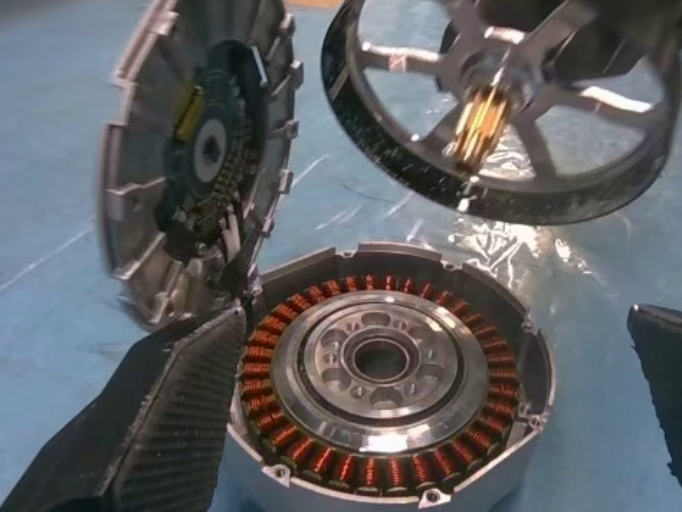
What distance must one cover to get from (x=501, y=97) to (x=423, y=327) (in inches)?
2.67

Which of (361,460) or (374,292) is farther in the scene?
(374,292)

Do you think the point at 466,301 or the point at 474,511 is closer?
the point at 474,511

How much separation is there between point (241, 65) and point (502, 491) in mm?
125

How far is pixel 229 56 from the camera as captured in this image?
13.7 cm

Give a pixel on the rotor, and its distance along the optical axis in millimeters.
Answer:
[502, 68], 132 millimeters

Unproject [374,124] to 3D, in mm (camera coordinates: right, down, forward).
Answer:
(11, -41, 175)

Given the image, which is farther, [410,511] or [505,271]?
[505,271]

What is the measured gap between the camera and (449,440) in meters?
0.14

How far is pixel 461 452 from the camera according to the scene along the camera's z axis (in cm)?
13.5

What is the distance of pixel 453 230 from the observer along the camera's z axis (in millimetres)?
258

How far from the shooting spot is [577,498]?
0.503 ft

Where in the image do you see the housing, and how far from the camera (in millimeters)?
(387, 390), 148 millimeters

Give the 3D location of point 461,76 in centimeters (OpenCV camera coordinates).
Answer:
(3.1, -4.6, 14.6)

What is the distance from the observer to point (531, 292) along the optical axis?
8.80 inches

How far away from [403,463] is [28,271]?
174 millimetres

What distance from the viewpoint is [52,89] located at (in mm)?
376

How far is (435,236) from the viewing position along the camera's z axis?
0.833ft

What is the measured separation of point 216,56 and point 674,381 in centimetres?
11.2
